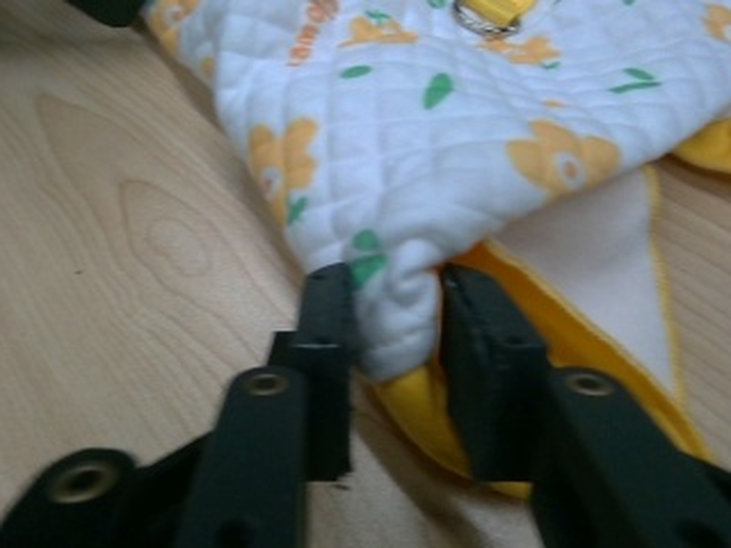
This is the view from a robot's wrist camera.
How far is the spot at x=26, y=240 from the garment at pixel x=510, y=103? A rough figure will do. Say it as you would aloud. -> Thirteen centimetres
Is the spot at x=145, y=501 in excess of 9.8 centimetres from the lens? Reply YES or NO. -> NO
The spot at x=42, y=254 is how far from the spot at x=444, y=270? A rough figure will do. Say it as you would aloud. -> Eleven centimetres
